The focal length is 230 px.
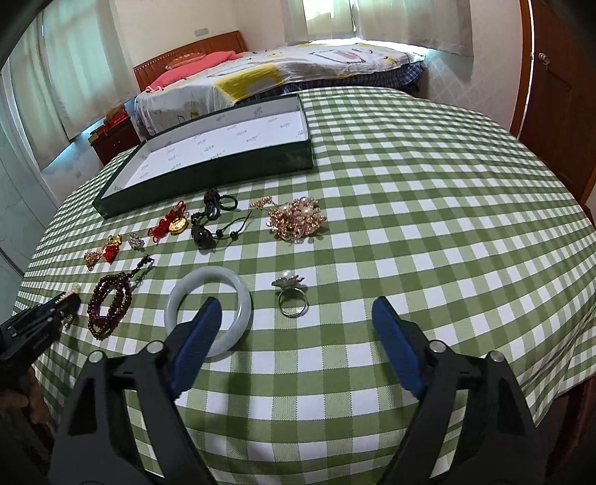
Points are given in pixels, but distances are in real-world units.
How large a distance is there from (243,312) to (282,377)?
0.048m

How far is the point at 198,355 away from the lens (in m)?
0.078

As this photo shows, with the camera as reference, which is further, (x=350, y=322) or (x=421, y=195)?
(x=421, y=195)

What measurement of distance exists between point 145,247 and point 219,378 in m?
0.163

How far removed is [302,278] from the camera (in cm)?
15.0

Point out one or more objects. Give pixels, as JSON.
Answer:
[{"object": "jade bangle", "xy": [244, 306]}, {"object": "door", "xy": [559, 112]}, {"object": "pearl ring", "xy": [291, 295]}]

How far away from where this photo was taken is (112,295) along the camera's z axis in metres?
0.170

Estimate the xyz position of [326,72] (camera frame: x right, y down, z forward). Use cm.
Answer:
(11.0, -63.3, 69.5)

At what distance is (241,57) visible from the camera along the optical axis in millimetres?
1700

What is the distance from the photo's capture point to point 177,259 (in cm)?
18.6

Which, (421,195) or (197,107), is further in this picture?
(197,107)

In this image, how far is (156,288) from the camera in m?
0.168

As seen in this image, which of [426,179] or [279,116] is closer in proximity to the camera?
[426,179]

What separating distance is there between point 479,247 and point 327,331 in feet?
0.461

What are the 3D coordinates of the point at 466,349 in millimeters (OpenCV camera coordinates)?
(105, 67, 102)

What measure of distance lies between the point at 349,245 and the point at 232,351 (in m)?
0.111

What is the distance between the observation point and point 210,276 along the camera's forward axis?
0.164 meters

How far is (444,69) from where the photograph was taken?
964 millimetres
